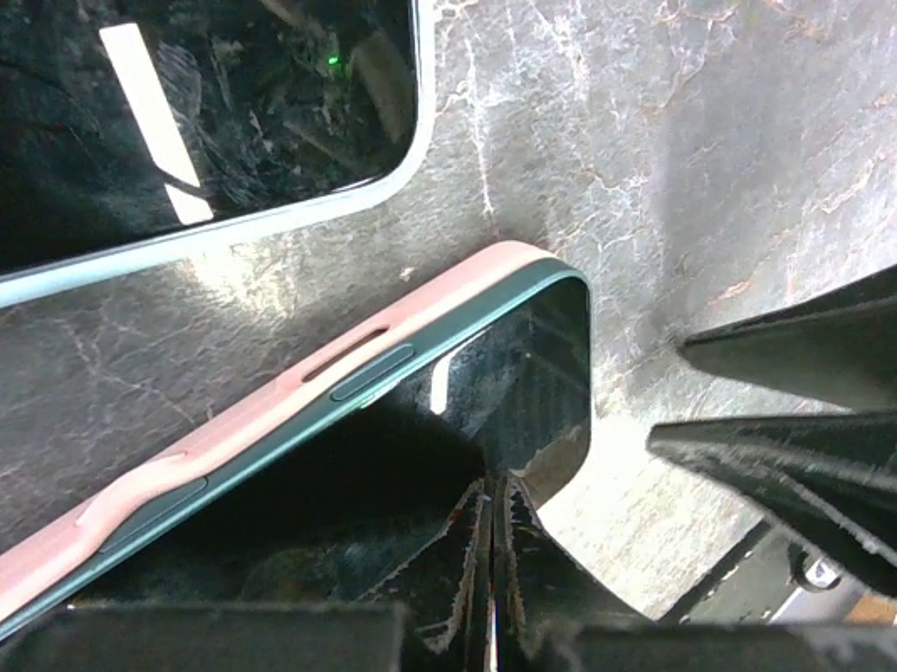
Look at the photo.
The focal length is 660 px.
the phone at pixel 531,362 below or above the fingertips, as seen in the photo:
Above.
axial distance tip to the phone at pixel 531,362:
16 mm.
